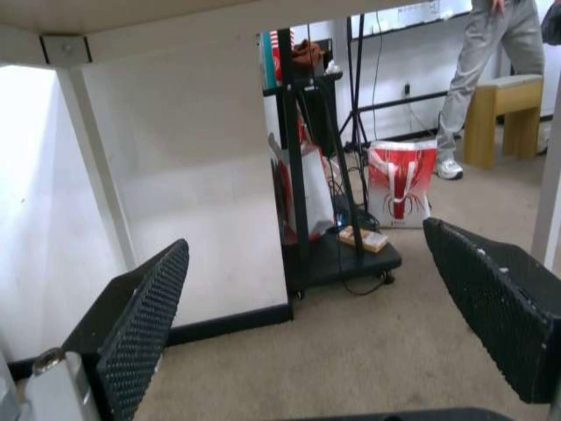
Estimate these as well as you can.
* **depth reading for pixel <128, 343>:** 3 in
* **measured depth of pixel <350, 64>:** 97 in
* **proximity winner pixel <278, 353> vs pixel <456, 51>:** pixel <278, 353>
